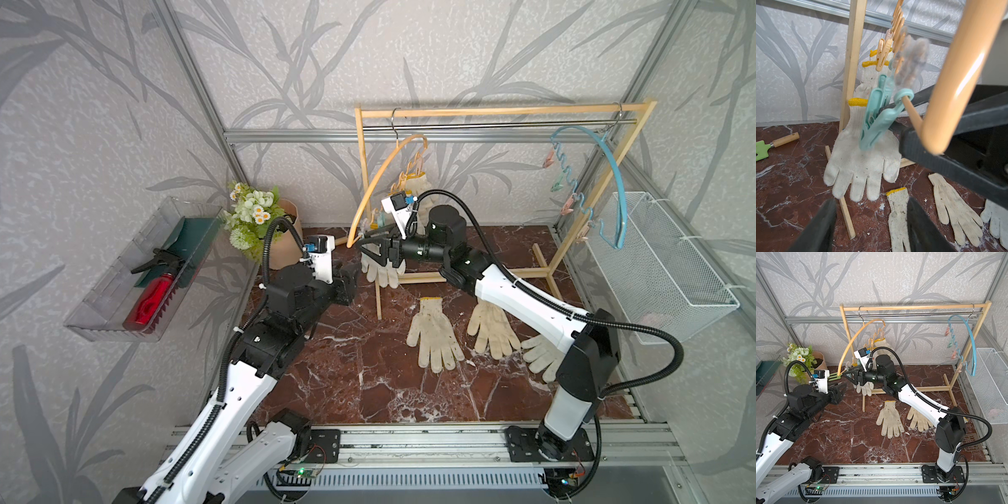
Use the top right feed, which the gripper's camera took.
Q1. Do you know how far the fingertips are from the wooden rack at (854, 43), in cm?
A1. Distance is 17.4cm.

